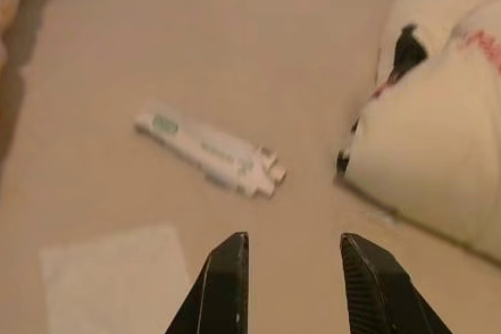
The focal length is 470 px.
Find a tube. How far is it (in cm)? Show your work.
Position in the image: (210, 152)
Endpoints: (135, 121), (280, 182)
Apparent span = √((280 - 135)² + (182 - 121)²) = 157 px
Physical span ≈ 14.5 cm
Depth = focal length × physical span / apparent span = 470 × 14.5 / 157 = 43.4 cm
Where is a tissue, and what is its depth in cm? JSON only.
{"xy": [117, 307], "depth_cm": 31.6}
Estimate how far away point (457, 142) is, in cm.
34.8
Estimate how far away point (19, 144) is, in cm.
40.5
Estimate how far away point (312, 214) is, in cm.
39.1
